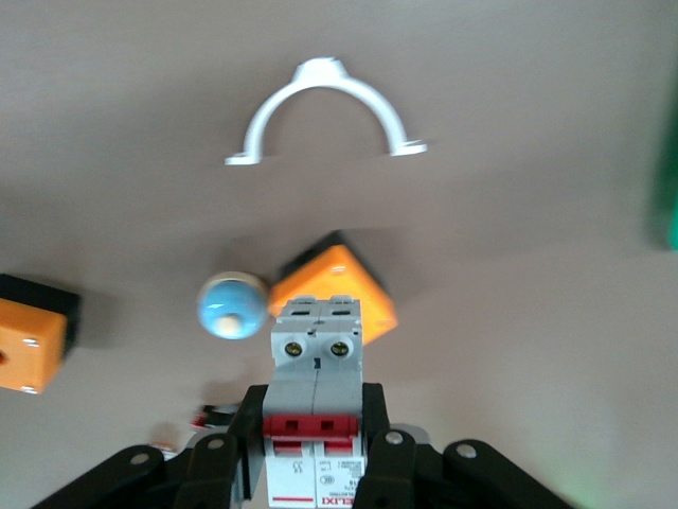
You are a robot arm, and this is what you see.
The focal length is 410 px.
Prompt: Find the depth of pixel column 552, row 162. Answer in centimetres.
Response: 34.4 centimetres

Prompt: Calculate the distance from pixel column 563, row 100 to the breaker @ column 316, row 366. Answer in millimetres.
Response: 297 millimetres

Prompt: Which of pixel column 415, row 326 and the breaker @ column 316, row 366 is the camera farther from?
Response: Pixel column 415, row 326

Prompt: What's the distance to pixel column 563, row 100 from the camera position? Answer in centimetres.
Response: 32.1 centimetres

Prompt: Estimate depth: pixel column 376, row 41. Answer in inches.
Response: 11.7 inches

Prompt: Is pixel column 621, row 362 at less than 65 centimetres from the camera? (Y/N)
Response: Y

